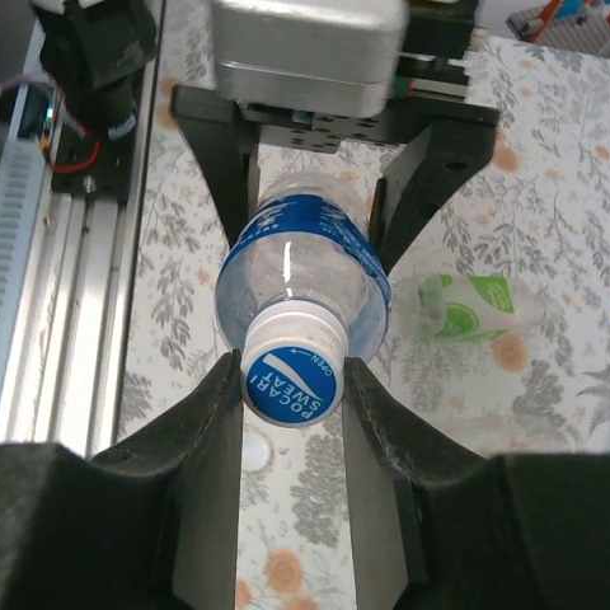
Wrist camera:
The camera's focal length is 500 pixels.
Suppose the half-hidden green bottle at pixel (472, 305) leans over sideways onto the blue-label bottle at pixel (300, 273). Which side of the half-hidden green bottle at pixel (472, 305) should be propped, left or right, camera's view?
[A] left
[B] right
A
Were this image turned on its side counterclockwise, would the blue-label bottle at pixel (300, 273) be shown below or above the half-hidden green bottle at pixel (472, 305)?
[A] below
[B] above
A
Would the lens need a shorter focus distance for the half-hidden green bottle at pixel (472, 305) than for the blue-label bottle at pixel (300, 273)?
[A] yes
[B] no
B
